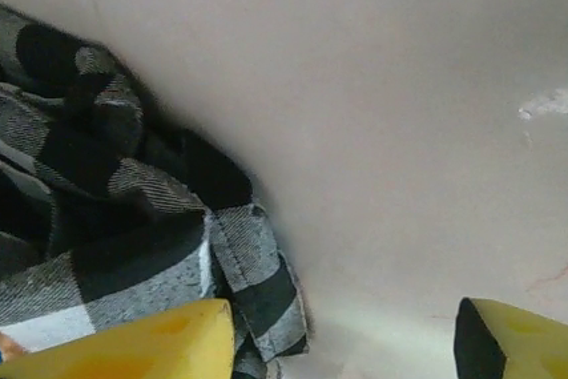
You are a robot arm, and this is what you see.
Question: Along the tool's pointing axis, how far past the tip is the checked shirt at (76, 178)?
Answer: 75 mm

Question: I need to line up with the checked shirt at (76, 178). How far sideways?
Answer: left by 87 mm

